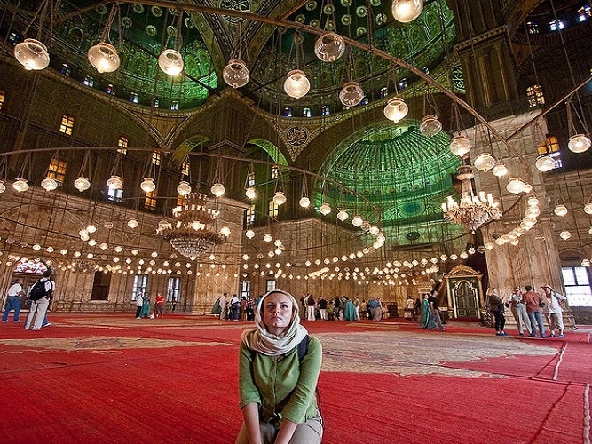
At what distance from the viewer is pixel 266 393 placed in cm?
120

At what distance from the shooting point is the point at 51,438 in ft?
4.11

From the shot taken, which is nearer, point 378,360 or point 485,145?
point 378,360

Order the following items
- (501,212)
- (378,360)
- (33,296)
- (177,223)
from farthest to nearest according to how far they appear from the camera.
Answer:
(177,223) → (501,212) → (33,296) → (378,360)

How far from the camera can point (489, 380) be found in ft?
8.80

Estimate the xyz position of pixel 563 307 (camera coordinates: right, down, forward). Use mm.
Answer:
(7306, 2354, 9422)

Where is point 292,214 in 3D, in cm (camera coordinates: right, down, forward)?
(-25, -42, 1807)

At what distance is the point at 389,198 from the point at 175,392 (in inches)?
852

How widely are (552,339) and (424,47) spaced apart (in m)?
13.4

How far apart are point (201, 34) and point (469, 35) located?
10754 mm

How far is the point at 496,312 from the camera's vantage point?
24.9 feet

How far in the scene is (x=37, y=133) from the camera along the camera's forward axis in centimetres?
1384

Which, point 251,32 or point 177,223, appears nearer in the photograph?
point 177,223

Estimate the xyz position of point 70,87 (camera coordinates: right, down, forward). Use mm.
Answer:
(-10889, -6480, 15035)

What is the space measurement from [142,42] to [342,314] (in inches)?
682

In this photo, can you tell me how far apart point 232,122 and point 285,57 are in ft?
15.4

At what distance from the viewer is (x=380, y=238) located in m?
9.58

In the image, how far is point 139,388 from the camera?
6.83 ft

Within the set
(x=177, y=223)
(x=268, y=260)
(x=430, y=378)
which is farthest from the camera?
(x=268, y=260)

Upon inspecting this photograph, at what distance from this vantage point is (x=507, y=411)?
1876 millimetres

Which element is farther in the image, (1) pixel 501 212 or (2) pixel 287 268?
(2) pixel 287 268

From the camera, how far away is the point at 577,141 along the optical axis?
4.47 meters

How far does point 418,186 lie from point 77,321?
64.8 feet
